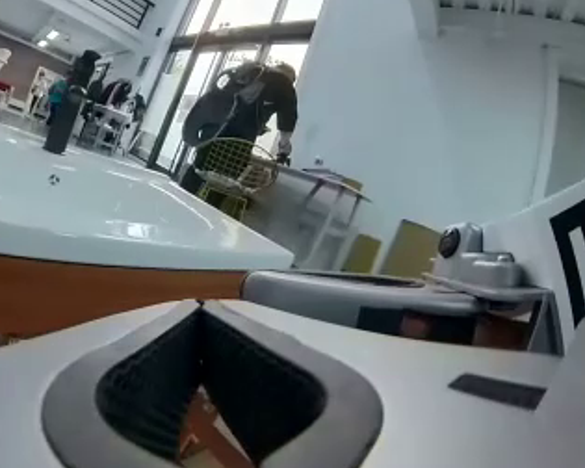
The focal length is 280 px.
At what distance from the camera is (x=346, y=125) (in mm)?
2537

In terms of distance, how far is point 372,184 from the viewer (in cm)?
243.7

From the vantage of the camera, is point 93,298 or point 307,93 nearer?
point 93,298

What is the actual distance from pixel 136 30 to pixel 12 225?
21.554 feet

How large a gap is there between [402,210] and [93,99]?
514.4 cm

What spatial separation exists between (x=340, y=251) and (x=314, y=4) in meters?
3.112

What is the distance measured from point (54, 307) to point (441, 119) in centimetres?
261.3

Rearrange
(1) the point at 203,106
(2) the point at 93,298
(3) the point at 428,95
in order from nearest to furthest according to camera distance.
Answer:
(2) the point at 93,298
(1) the point at 203,106
(3) the point at 428,95

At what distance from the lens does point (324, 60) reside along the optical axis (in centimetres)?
263.3

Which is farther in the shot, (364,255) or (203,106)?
(364,255)

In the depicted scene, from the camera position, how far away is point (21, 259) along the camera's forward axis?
0.135 meters

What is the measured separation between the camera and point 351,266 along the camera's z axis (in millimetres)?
2436

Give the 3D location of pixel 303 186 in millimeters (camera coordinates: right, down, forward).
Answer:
(104, -401, 2467)

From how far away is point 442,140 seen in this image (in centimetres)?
217.3

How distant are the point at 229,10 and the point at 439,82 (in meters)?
3.714

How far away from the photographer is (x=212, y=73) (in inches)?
148.14

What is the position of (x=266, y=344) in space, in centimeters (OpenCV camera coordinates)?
(-0.7, 3.7, 9.6)

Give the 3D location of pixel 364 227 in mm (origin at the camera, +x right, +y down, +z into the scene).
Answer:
(602, -44, 2459)

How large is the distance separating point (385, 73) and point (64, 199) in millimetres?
2742

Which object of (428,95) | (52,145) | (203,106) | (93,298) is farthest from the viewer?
(428,95)

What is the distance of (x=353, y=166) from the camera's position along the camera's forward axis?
8.229 feet

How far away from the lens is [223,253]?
0.312 m

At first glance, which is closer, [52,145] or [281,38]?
[52,145]
